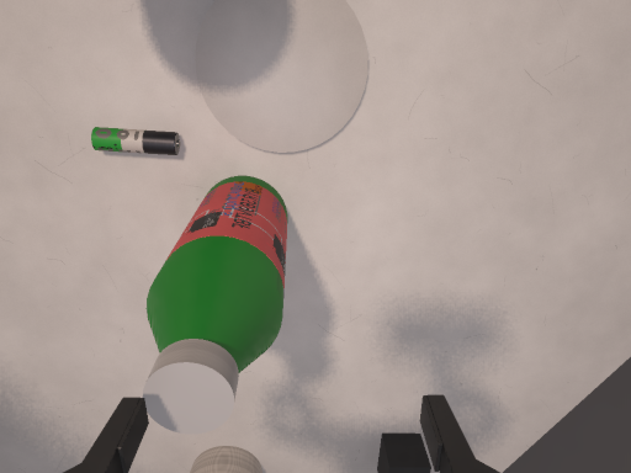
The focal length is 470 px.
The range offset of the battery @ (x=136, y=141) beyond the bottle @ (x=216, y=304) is 10.7 cm.
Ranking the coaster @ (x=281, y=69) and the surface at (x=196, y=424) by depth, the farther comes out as the coaster @ (x=281, y=69).
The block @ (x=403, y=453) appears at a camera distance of 37.7 cm.
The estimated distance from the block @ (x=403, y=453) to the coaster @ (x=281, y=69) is 30.7 cm.
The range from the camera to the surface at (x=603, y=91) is 29.7 cm.
